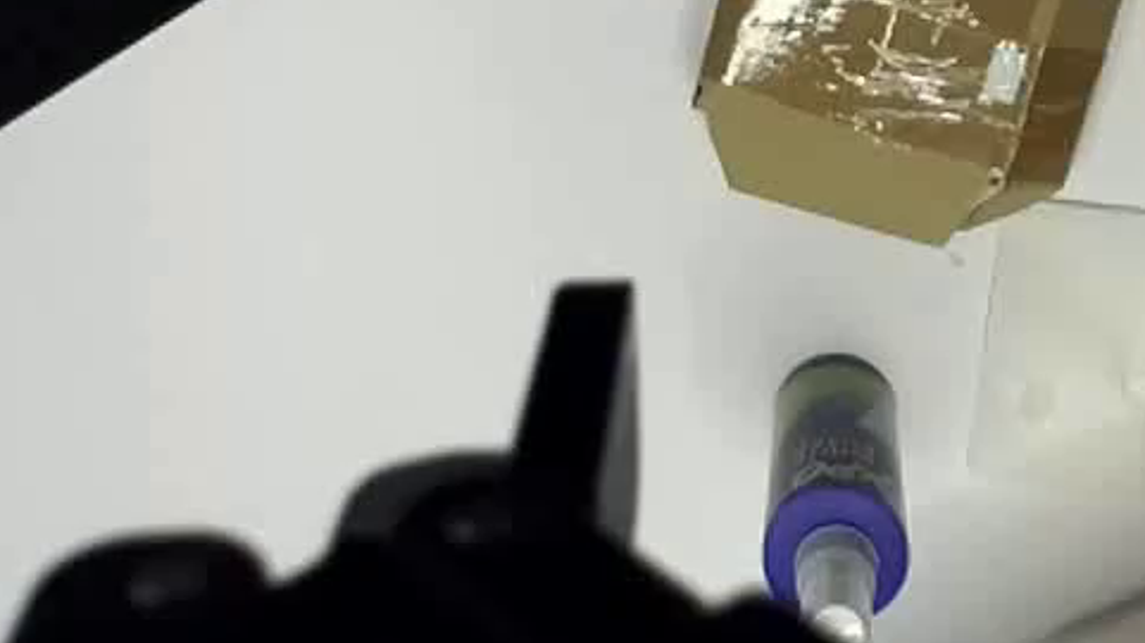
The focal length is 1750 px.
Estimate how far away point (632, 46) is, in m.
0.707
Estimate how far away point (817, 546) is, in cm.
58.5
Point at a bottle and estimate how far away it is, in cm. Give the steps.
Position in the image: (839, 532)
Edges: (772, 501), (901, 501)
Apparent size = 901 - 772 = 129 px
Real size ≈ 4.4 cm
Distance from the camera = focal length * real size / apparent size = 1750 * 4.4 / 129 = 59.7 cm
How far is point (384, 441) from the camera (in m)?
0.751
